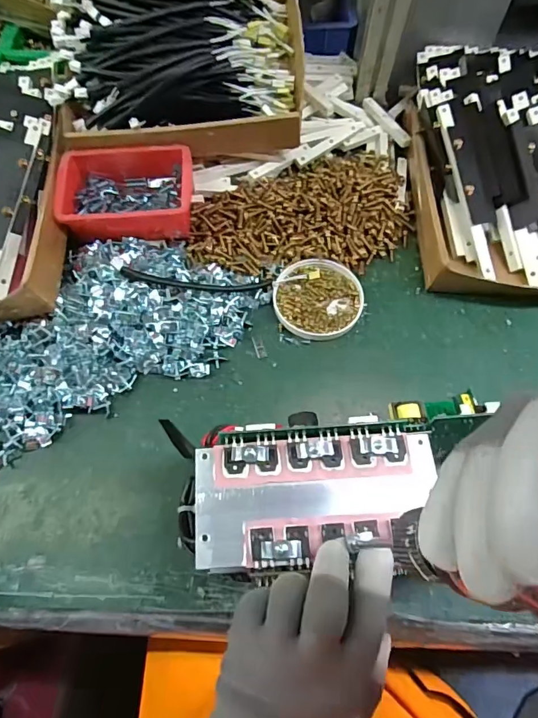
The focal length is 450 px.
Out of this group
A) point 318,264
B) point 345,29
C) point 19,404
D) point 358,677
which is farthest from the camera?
point 345,29

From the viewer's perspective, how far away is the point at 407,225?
0.55 metres

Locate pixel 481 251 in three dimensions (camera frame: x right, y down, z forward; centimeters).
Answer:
(23.9, -12.2, 51.3)

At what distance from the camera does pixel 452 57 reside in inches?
23.88

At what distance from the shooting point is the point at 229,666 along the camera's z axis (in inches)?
10.15

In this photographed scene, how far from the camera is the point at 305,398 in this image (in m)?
0.46

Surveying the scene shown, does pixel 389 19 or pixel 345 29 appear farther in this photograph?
pixel 345 29

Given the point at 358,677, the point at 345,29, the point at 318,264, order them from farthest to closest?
1. the point at 345,29
2. the point at 318,264
3. the point at 358,677

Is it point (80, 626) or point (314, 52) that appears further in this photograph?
point (314, 52)

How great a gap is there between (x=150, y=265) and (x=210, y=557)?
1.057ft

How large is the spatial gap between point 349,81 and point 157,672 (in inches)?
29.98

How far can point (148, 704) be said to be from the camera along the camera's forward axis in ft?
1.58

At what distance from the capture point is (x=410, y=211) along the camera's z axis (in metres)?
0.57

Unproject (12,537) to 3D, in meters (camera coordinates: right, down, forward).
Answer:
(-0.235, 0.163, 0.407)

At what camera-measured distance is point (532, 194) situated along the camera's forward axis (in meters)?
0.51

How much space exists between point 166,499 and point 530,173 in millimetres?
516

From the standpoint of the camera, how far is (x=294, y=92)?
0.54 meters

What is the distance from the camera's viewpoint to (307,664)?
238 mm

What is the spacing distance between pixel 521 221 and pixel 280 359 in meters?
0.32

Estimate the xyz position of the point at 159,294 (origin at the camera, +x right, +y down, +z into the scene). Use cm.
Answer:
(-11.7, -6.8, 47.7)

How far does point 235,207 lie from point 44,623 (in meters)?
0.47

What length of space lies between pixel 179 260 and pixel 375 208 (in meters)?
0.24
